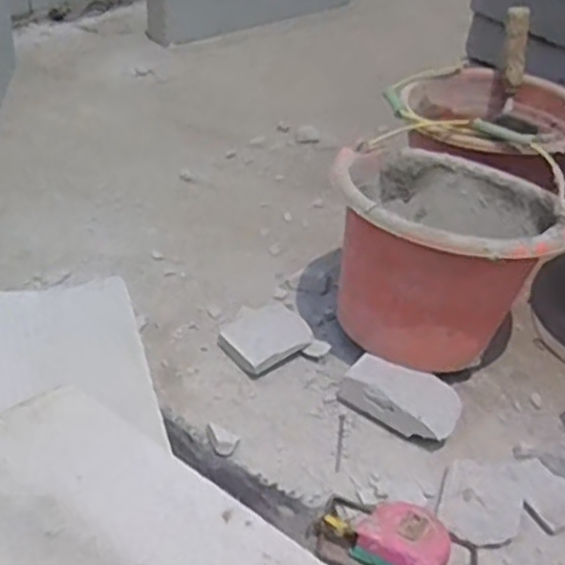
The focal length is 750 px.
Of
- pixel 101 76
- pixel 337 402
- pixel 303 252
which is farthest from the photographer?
pixel 101 76

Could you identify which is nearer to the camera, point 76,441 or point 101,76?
point 76,441

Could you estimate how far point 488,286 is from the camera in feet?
2.732

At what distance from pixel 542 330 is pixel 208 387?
0.456 meters

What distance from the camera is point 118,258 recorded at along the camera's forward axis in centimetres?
105.5

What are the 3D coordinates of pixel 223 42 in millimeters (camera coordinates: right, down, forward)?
(-134, -542, 1684)

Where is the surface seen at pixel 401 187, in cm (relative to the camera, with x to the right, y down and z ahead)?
(15.4, -12.4, 99.3)

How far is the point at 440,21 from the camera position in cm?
182.1

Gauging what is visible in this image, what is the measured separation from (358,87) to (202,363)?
87.0cm

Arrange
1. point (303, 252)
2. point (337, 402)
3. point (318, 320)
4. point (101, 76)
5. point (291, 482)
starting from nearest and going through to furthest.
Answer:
1. point (291, 482)
2. point (337, 402)
3. point (318, 320)
4. point (303, 252)
5. point (101, 76)

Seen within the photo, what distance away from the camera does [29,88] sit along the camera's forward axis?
4.722 feet

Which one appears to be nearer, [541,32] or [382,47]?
[541,32]

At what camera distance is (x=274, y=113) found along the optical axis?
4.721 ft

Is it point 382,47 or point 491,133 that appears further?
point 382,47

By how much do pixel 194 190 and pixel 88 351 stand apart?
19.20 inches

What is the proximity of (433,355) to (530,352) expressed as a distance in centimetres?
17.5

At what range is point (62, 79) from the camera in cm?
149.1

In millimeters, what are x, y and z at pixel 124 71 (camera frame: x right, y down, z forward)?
(-329, -440, 1543)

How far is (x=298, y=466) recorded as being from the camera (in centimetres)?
81.5

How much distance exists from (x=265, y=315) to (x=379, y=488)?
0.898ft

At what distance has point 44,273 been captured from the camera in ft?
3.327

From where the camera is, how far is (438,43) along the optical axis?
1.713 meters

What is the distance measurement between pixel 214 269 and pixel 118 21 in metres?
0.929
